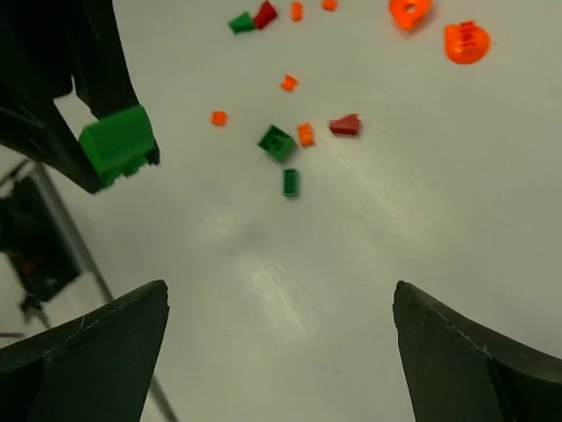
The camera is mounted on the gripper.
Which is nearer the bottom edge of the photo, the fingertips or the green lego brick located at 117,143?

the fingertips

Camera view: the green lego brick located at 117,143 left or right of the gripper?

left

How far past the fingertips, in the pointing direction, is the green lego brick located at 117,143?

8.7 cm

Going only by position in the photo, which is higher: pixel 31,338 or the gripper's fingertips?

the gripper's fingertips

